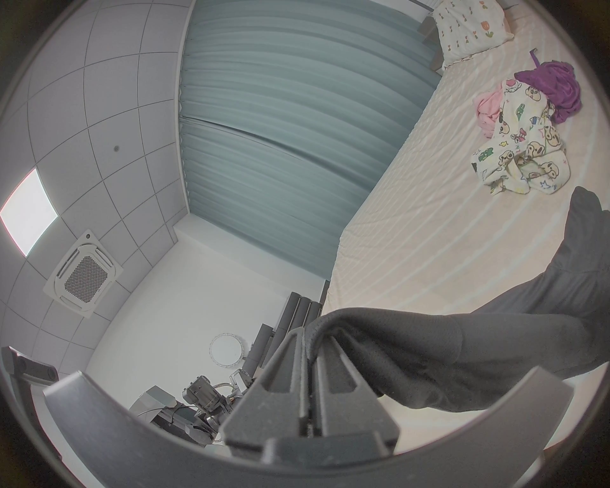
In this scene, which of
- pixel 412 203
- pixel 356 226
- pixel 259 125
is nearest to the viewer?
pixel 412 203

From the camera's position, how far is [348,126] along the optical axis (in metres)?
1.230

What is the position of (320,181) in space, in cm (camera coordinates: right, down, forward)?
(17.6, -67.0, 168.1)

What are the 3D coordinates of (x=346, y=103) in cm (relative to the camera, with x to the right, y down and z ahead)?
(35.3, -118.5, 109.6)

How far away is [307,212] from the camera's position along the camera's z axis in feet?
6.614

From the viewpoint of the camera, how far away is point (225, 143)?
1.654 meters

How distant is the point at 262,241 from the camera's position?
8.781ft

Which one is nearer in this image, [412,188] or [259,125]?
[412,188]

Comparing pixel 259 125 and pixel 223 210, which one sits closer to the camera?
pixel 259 125

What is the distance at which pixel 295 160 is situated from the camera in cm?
159.7

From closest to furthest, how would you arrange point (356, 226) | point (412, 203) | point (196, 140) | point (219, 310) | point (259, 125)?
point (412, 203), point (356, 226), point (259, 125), point (196, 140), point (219, 310)

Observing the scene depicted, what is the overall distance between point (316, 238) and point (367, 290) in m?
1.632

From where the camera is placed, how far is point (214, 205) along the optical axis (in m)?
2.441

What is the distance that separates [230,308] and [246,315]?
11.13 inches

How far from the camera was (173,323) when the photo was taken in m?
1.952

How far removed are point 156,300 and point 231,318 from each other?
1319 mm

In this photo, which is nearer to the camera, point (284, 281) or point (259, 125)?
point (259, 125)

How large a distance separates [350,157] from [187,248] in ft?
10.115

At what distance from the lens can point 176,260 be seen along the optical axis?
252.2cm

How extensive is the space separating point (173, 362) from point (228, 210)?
8.037ft

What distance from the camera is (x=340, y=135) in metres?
1.301

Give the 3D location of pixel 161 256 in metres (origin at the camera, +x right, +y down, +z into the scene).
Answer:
(-2.638, 0.231, 2.461)

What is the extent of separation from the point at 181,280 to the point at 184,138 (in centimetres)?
221.5
